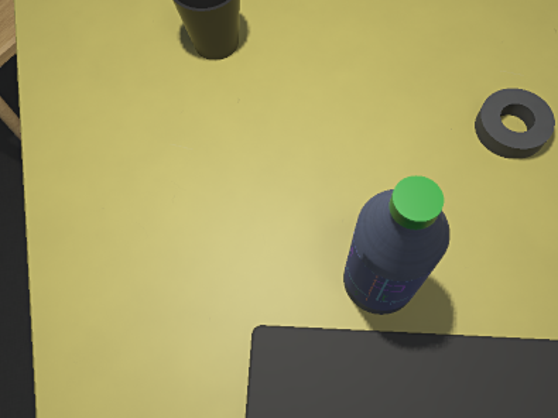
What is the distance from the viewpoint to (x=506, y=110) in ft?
1.693

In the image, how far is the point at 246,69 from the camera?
558mm

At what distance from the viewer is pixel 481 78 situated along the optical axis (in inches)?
21.38

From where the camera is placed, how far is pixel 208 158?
514 millimetres

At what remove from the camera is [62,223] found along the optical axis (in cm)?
49.1

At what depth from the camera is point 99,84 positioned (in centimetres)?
55.7

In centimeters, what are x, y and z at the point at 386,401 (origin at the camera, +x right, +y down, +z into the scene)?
(8.3, 15.0, 40.4)

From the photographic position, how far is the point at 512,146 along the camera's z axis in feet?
1.597

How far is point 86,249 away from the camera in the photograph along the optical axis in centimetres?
47.9

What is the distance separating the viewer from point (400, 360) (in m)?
0.416

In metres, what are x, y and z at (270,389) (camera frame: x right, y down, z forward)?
(-0.007, 0.143, 0.411)
